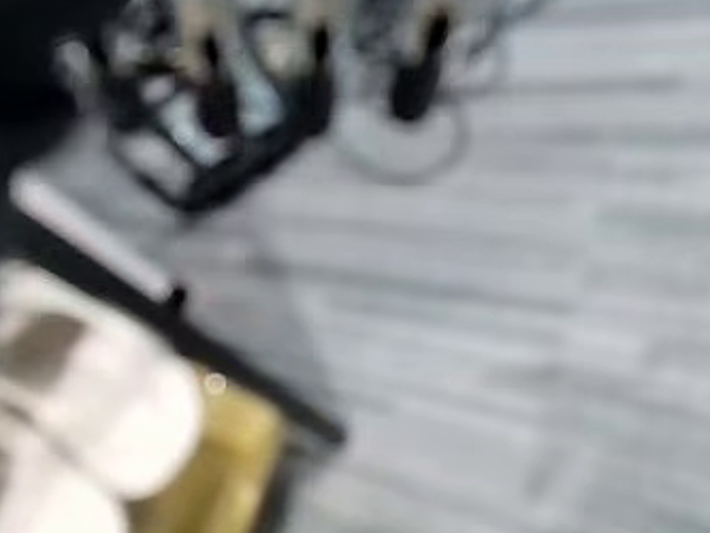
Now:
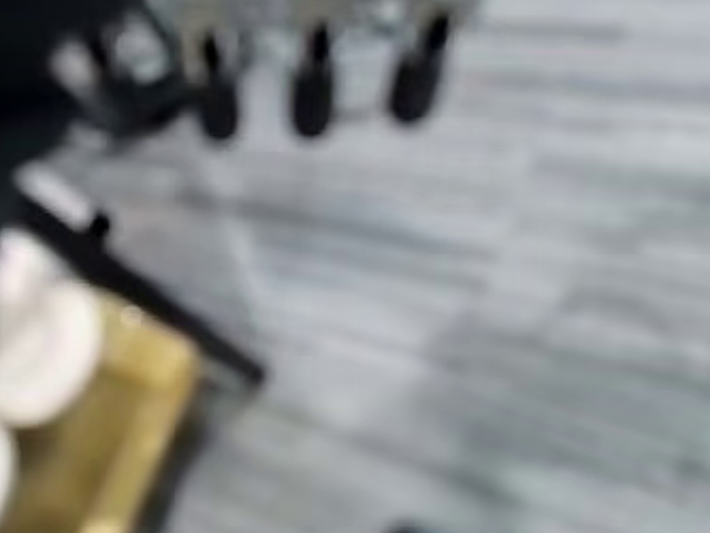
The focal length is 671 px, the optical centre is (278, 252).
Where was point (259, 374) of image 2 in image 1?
[339, 436]
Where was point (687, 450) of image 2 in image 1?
out of view
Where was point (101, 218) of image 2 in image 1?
[179, 289]
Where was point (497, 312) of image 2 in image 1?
[577, 366]
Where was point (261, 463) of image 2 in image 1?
[348, 527]
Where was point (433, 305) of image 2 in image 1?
[511, 362]
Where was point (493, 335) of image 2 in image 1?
[575, 390]
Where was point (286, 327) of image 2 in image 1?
[363, 388]
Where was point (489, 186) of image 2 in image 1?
[557, 240]
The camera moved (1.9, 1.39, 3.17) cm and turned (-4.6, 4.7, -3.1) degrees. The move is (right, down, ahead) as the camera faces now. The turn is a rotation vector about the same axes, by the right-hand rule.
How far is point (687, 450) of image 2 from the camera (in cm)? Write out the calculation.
Match in image 1: out of view, so can't triangulate
Estimated depth ≈ 58.2 cm
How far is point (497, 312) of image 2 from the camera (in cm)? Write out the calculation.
Match in image 1: (577, 366)
Lens distortion: small
With the camera's turn undone = (577, 366) rotated by (4.6, -4.7, 3.1) degrees = (506, 322)
Shift in y = 322 − 312 = 10 px
Pixels from centre = 322 − 252 = 70 px
Depth = (focal length × move down − pixels from centre × move ahead) / shift = (671 × 1.39 − 70 × 3.17) / 10 = (932.69 − 221.9) / 10 = 710.79 / 10 = 71.1 cm
